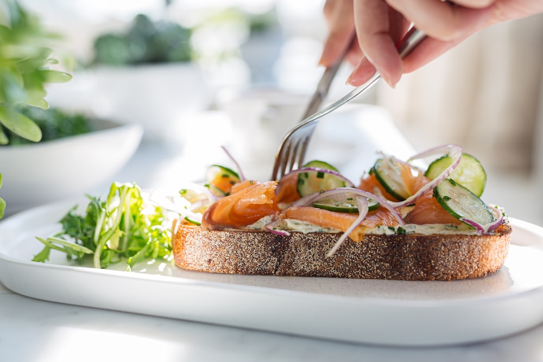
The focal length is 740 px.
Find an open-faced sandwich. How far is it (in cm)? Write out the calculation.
Position in the image: (344, 221)
Opposite edges: (173, 227), (504, 218)
Apparent size = √((504 - 173)² + (227 - 218)²) = 331 px
Physical size ≈ 16.0 cm
Depth = focal length · physical size / apparent size = 740 · 16.0 / 331 = 35.8 cm
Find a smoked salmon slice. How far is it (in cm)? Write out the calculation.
Position in the image: (340, 219)
Opposite edges: (281, 215), (397, 223)
Apparent size = √((397 - 281)² + (223 - 215)²) = 116 px
Physical size ≈ 5.5 cm
Depth = focal length · physical size / apparent size = 740 · 5.5 / 116 = 35.1 cm
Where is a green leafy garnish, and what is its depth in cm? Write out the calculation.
Position in the image: (113, 230)
Opposite edges: (40, 241), (170, 221)
Apparent size = √((170 - 40)² + (241 - 221)²) = 132 px
Physical size ≈ 6.9 cm
Depth = focal length · physical size / apparent size = 740 · 6.9 / 132 = 38.7 cm
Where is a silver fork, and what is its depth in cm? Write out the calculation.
Position in the image: (308, 124)
Opposite edges: (271, 174), (416, 29)
Apparent size = √((416 - 271)² + (174 - 29)²) = 205 px
Physical size ≈ 11.0 cm
Depth = focal length · physical size / apparent size = 740 · 11.0 / 205 = 39.7 cm
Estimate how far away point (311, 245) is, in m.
0.355
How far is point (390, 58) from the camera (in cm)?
34.6
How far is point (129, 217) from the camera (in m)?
0.388
